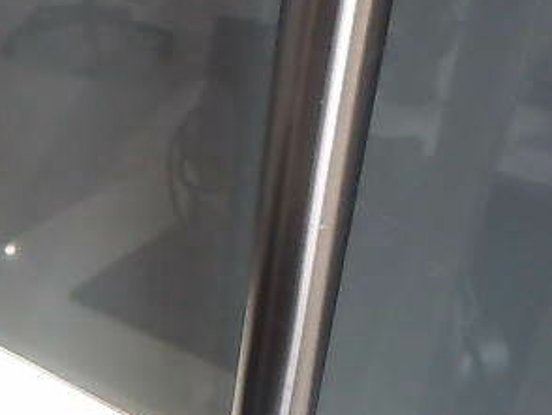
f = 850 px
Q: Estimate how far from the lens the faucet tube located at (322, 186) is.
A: 7.9 in
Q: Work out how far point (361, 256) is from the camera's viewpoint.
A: 11.6 in
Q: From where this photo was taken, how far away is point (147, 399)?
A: 14.5 in
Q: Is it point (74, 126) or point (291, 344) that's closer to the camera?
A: point (291, 344)
